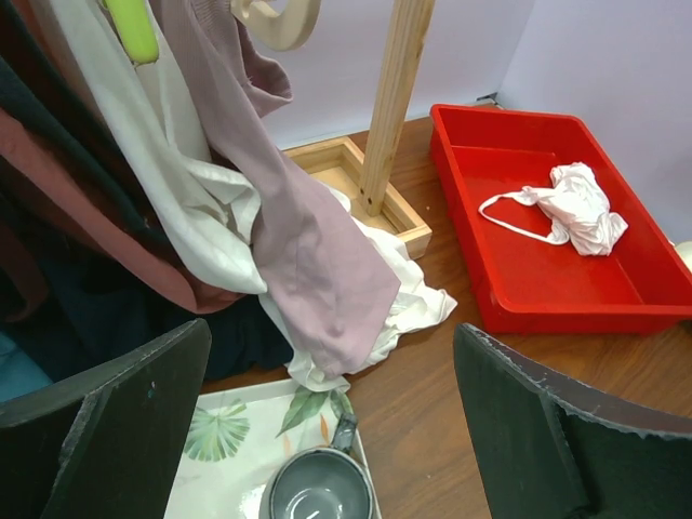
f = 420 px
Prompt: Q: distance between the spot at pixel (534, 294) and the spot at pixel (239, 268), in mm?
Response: 431 millimetres.

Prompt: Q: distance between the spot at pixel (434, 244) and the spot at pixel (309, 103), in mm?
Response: 343 millimetres.

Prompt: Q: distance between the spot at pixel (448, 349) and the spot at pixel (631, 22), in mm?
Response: 655 millimetres.

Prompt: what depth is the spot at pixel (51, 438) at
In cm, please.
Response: 7.0 centimetres.

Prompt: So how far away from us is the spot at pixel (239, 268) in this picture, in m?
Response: 0.337 metres.

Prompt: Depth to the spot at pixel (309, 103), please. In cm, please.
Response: 74.5 centimetres.

